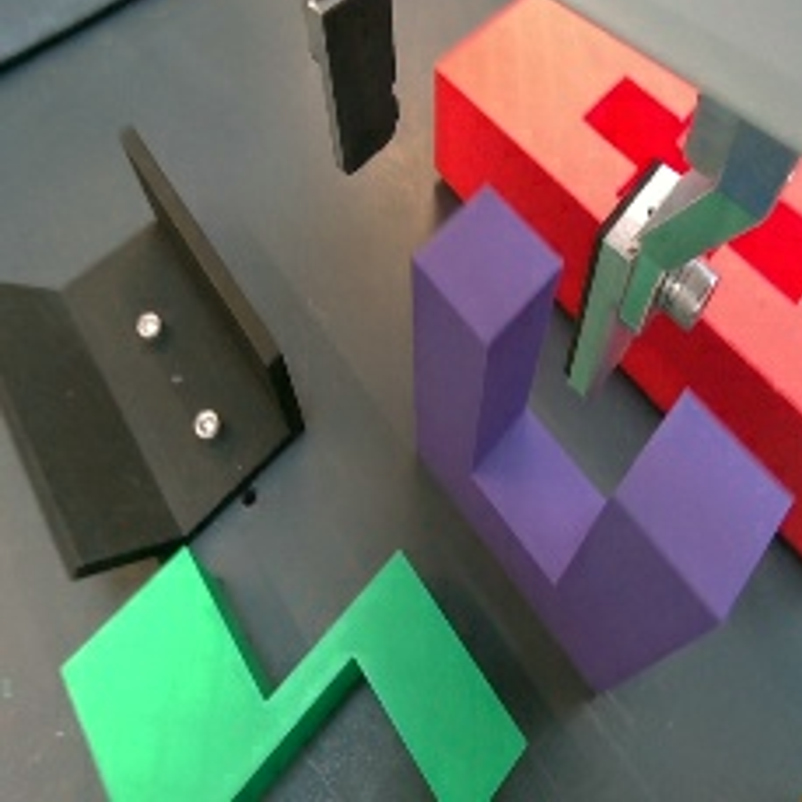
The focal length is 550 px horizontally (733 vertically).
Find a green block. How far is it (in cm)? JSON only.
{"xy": [169, 698], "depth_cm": 16.8}
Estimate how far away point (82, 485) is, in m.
0.20
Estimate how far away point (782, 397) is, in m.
0.19
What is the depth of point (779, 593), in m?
0.21
